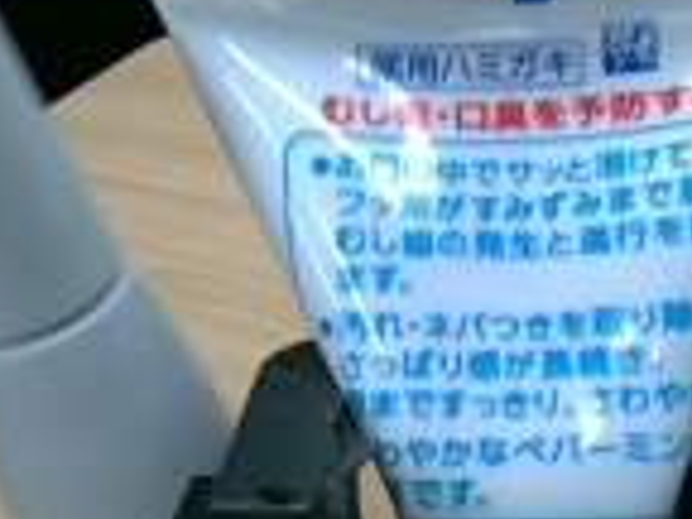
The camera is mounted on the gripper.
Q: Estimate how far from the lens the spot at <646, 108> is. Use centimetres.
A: 8.1 centimetres.
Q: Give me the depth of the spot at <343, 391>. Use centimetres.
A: 8.9 centimetres.
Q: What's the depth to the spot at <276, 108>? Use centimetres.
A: 8.6 centimetres.
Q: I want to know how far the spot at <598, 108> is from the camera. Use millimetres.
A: 81 millimetres.
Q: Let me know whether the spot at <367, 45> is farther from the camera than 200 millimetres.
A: No.
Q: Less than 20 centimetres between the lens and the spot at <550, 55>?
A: Yes.
